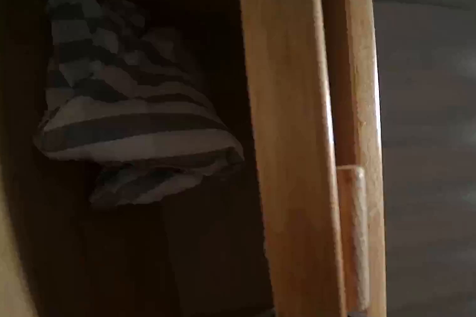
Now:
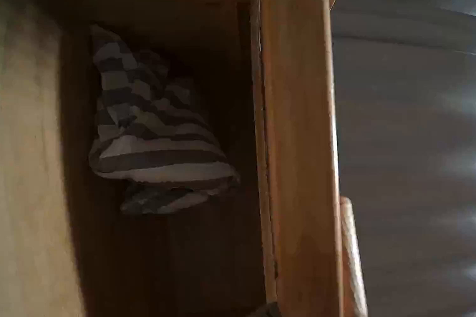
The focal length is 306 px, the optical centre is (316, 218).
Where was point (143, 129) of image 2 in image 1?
[102, 87]
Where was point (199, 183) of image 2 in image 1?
[186, 159]
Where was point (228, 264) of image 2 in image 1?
[237, 258]
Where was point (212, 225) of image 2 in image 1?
[217, 213]
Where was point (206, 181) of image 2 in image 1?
[195, 155]
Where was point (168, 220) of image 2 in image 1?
[164, 210]
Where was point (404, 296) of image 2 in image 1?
[429, 278]
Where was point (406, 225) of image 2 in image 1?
[430, 203]
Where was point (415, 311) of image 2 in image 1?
[441, 293]
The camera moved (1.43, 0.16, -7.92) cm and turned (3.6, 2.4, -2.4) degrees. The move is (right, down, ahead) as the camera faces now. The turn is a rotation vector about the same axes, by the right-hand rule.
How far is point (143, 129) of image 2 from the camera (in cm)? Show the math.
Same point in image 1: (102, 87)
Lens distortion: too large to triangulate
Depth by eye ~ 24.9 cm
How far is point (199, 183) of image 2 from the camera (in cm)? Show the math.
Same point in image 1: (186, 159)
Lens distortion: small
Without the rotation = (186, 159) rotated by (-3.6, -2.4, 2.4) degrees = (174, 172)
Shift in x = 174 - 199 = -25 px
Pixels from centre = 174 - 316 = -142 px
Depth = (focal length * move right - pixels from centre * move ahead) / shift = (306 * 1.43 - (-142) * (-7.92)) / (-25) = (437.58 - 1124.64) / (-25) = -687.06 / (-25) = 27.5 cm
